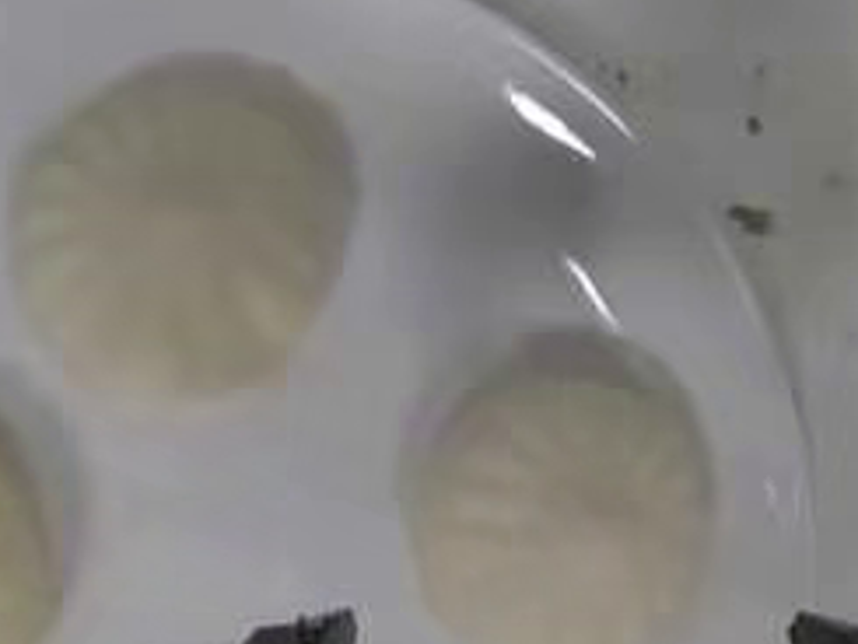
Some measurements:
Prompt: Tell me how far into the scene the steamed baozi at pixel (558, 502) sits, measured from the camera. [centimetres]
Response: It's roughly 32.1 cm from the lens.

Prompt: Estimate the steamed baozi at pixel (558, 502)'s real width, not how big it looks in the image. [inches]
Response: Probably around 3.7 in.

